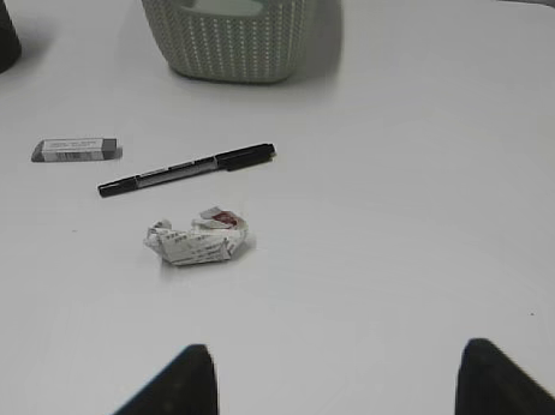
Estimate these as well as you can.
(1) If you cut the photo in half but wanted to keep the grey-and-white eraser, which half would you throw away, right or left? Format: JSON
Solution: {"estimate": "right"}
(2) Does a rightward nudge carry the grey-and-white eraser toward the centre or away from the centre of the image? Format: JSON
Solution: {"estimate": "toward the centre"}
